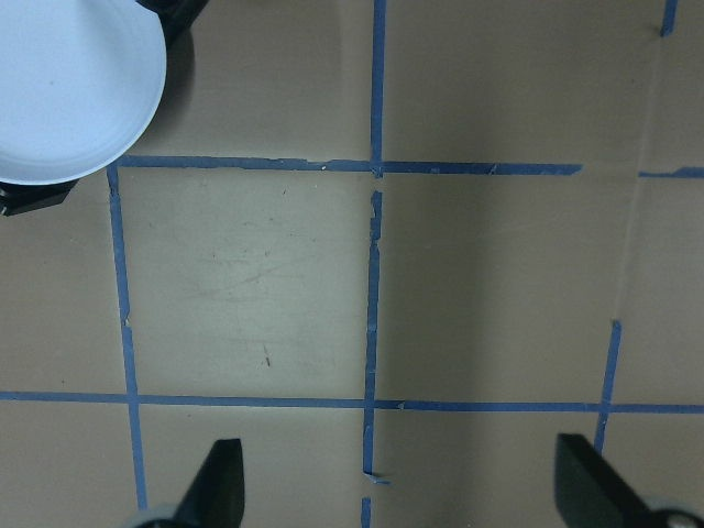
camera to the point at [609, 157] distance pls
It's about 45.8 cm away.
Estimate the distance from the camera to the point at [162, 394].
It's about 52.0 cm away.
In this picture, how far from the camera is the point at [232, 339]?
I'd say 50.5 cm.
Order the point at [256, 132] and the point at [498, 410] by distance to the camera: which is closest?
The point at [256, 132] sits closer.
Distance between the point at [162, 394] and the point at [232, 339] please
Close to 9.6 cm.
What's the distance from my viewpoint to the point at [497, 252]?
Roughly 48.2 cm from the viewpoint.
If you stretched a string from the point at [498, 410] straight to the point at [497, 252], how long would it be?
About 16.8 cm, straight-line.
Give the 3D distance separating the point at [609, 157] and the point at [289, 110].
Roughly 28.9 cm.
